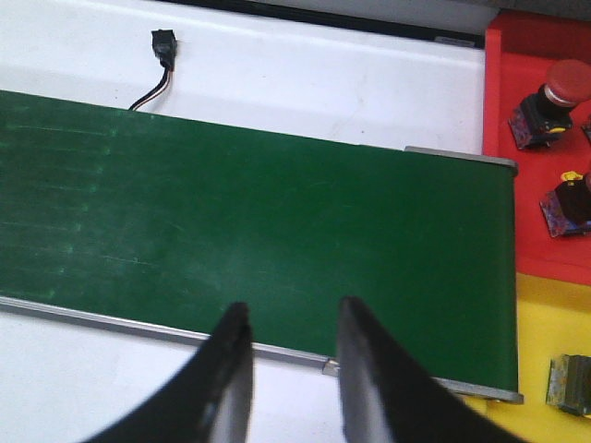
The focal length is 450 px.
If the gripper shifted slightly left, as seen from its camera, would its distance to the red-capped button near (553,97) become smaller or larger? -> larger
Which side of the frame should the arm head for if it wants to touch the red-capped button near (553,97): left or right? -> right
